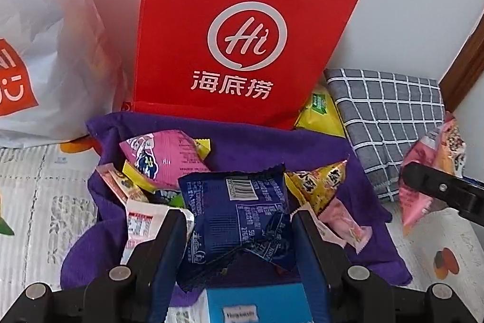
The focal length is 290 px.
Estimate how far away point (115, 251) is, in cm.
23.3
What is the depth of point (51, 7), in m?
0.185
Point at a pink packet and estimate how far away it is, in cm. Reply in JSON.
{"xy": [165, 157], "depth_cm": 27.0}
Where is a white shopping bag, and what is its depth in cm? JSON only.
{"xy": [1, 24], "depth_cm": 16.6}
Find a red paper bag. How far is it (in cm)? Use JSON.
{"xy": [247, 9], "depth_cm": 26.5}
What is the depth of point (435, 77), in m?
0.574
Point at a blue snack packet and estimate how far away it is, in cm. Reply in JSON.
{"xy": [239, 210], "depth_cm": 11.4}
